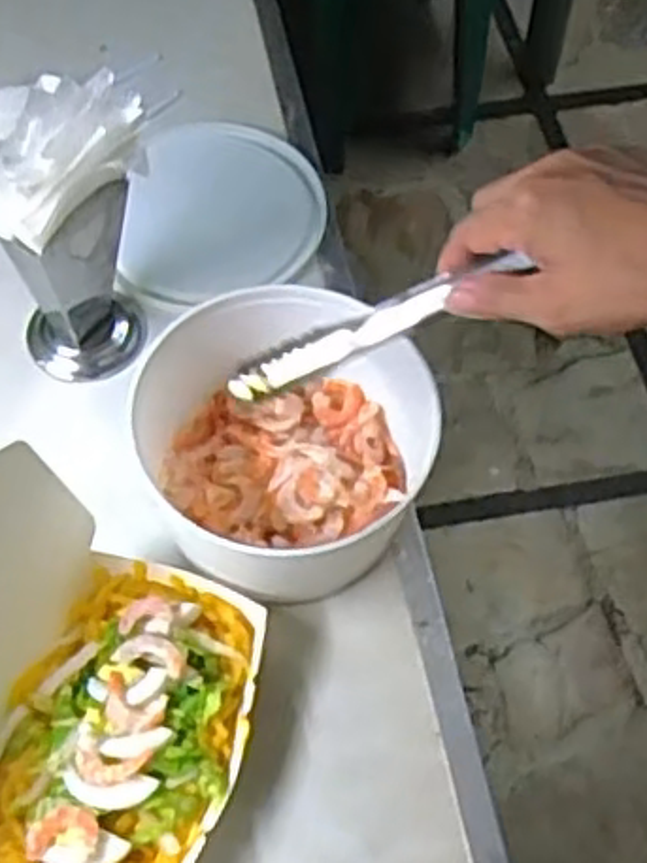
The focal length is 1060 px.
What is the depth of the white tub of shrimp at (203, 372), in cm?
60.3
